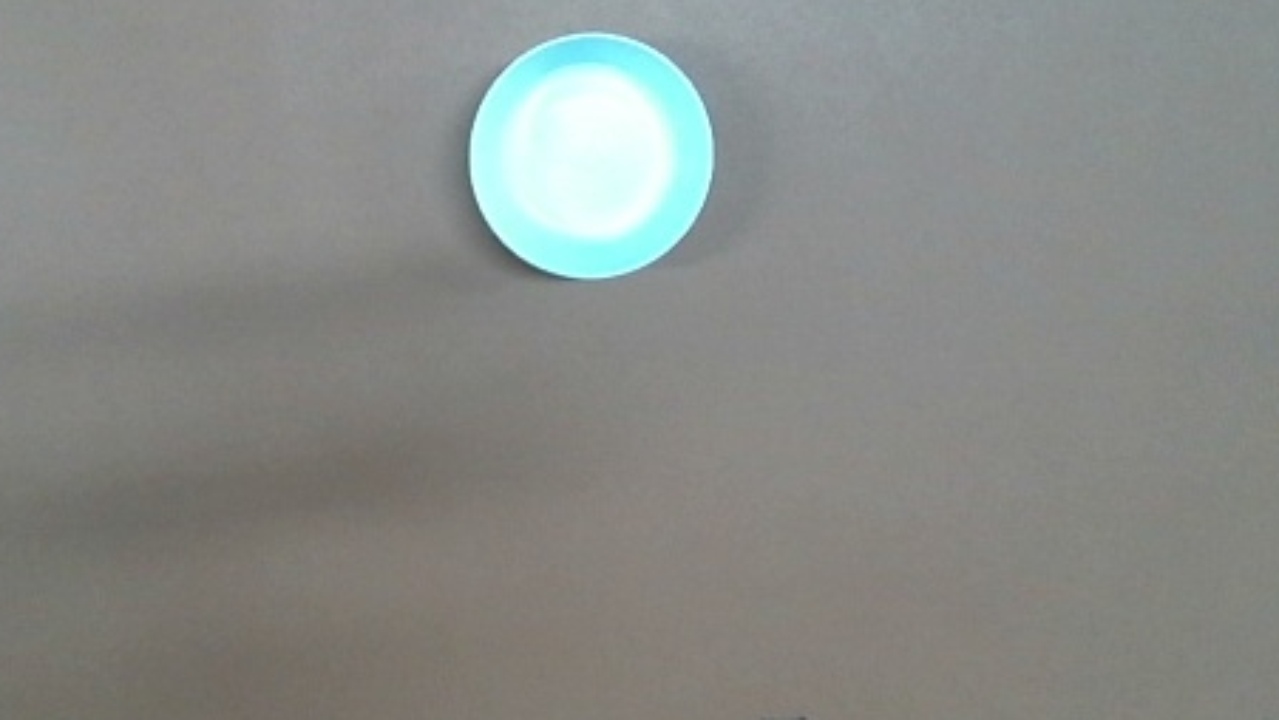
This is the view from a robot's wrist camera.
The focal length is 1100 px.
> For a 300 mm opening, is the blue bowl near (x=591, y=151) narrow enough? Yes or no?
yes
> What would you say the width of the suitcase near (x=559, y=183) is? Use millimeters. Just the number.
can't see any suitcase
